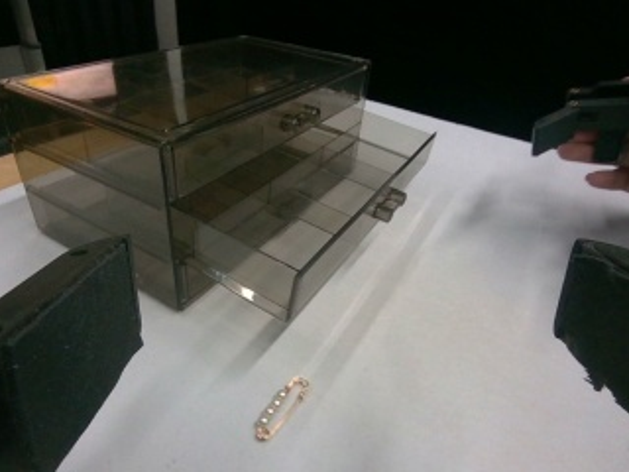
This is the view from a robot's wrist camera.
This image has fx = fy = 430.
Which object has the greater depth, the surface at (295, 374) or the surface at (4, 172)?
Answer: The surface at (4, 172).
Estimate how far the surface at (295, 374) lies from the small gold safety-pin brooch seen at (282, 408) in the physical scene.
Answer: 2.1 cm.
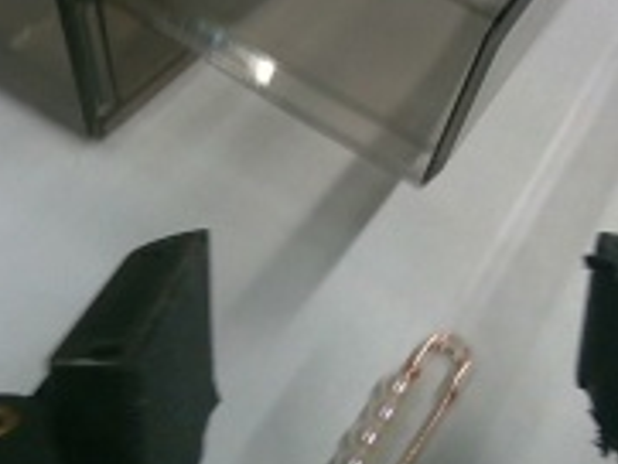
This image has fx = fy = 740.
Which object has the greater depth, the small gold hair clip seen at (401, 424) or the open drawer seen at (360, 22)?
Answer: The small gold hair clip.
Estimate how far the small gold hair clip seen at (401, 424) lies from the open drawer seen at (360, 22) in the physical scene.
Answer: 6.6 cm.
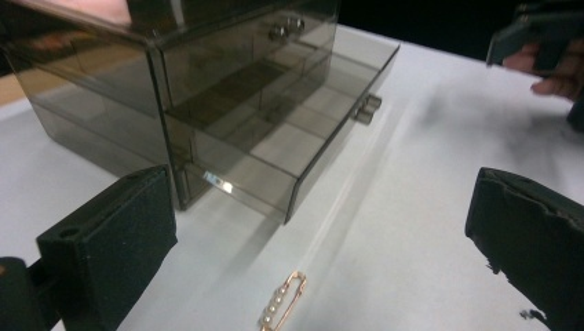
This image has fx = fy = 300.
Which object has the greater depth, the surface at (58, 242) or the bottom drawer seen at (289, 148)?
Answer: The bottom drawer seen at (289, 148).
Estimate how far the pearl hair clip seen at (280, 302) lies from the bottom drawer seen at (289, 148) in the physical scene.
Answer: 12.8 cm.
